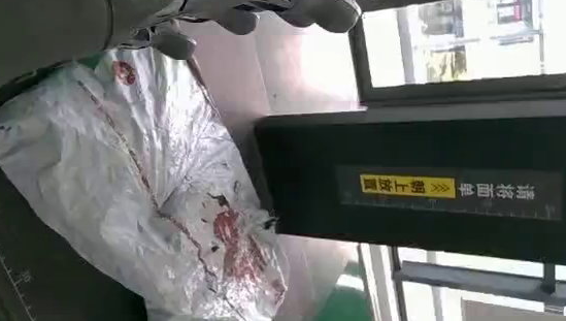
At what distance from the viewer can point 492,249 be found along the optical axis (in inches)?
16.68

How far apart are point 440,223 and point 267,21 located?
310 mm

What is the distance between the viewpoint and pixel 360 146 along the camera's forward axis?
1.461ft

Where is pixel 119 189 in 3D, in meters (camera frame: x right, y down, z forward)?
(-0.108, 0.019, 0.283)

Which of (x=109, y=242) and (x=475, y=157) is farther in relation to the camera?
(x=475, y=157)

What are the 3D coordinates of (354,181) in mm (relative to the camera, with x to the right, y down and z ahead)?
(72, 21, 464)

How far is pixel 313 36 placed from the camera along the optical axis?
671mm

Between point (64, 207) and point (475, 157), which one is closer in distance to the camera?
point (64, 207)

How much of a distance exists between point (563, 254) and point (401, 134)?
0.166m

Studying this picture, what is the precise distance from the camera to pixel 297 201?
50.9 centimetres

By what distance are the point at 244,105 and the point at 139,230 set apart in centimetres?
22.9

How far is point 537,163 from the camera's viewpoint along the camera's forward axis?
0.372m

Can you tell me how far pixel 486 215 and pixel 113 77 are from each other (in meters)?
0.337

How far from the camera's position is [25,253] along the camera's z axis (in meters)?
0.266

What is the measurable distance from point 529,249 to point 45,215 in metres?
0.392

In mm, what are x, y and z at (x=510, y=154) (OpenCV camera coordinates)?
(188, -6, 379)

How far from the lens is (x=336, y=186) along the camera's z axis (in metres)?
0.476

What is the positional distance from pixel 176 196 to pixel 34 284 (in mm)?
113

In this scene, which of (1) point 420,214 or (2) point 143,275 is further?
(1) point 420,214

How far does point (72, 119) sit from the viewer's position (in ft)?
0.862

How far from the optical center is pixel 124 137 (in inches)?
11.22
